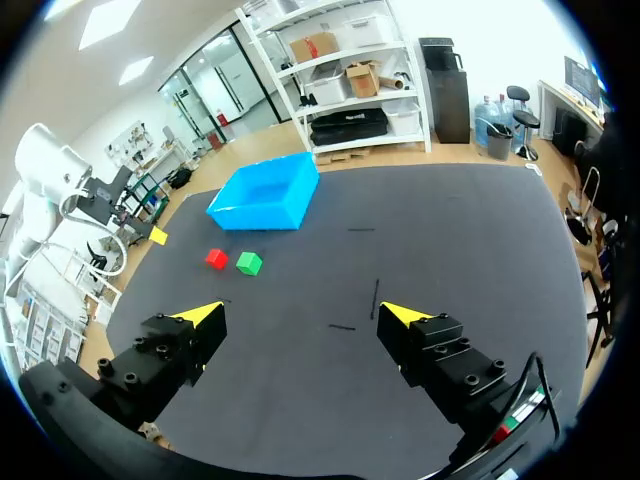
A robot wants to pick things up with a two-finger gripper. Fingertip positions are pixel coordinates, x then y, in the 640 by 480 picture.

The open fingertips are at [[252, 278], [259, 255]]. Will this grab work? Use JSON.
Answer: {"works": true}

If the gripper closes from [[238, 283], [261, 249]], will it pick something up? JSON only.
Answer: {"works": true}

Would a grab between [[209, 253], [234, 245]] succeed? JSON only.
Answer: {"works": false, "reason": "misses"}

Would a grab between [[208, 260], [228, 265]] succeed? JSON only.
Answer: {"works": true}

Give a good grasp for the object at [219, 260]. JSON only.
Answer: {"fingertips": [[211, 273], [224, 250]]}

